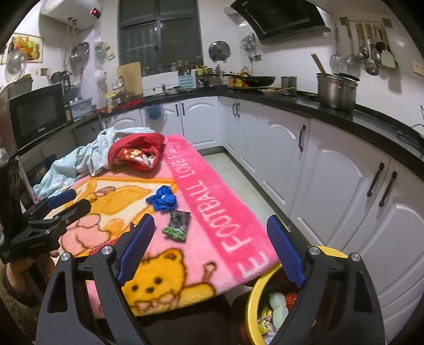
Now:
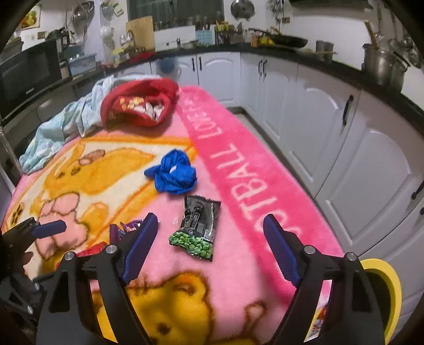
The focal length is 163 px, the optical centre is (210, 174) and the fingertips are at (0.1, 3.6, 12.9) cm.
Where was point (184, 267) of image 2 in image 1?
[169, 246]
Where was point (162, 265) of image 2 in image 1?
[157, 246]
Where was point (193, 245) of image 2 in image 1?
[174, 233]
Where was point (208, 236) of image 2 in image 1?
[182, 228]
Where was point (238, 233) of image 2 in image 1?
[200, 228]
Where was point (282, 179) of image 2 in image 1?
[230, 199]
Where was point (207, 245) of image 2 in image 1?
[182, 233]
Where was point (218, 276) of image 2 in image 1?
[189, 249]
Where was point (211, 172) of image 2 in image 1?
[186, 198]
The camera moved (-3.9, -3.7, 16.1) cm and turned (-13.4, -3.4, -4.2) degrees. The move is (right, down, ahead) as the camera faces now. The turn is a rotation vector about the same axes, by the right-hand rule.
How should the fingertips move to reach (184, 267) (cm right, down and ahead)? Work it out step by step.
Match in image 1: (169, 246)
Lens distortion: large, but it has little effect on this depth
With the camera's turn undone = (169, 246) rotated by (13.4, 3.4, 4.2) degrees = (178, 201)
Parallax in y = 201 - 267 = -66 px
Pixels from centre = 201 - 174 = 27 px
Depth = (focal length × move down - pixels from centre × move ahead) / parallax = (163 × (-3.7) - 27 × 16.1) / (-66) = (-603.1 - 434.7) / (-66) = -1037.8 / (-66) = 15.7 cm
Right of the camera ≈ -2.9 cm
Down from the camera ≈ 10.3 cm
Offset = (right, down, depth) - fingertips = (-2.9, 10.3, 15.7) - (0.1, 3.6, 12.9) = (-3.0, 6.7, 2.8) cm
Would the fingertips close on that exact spot? no
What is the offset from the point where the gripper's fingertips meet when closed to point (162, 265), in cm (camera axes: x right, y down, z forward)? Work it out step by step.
Match in image 1: (157, 246)
Lens distortion: large, but it has little effect on this depth
With the camera's turn undone = (157, 246) rotated by (13.4, 3.4, 4.2) degrees = (167, 200)
Parallax in y = 200 - 265 = -65 px
Pixels from centre = 200 - 174 = 26 px
Depth = (focal length × move down - pixels from centre × move ahead) / parallax = (163 × (-3.7) - 26 × 16.1) / (-65) = (-603.1 - 418.6) / (-65) = -1021.7 / (-65) = 15.7 cm
Right of the camera ≈ -5.4 cm
Down from the camera ≈ 10.3 cm
Offset = (right, down, depth) - fingertips = (-5.4, 10.3, 15.7) - (0.1, 3.6, 12.9) = (-5.5, 6.7, 2.8) cm
Would the fingertips close on that exact spot? no
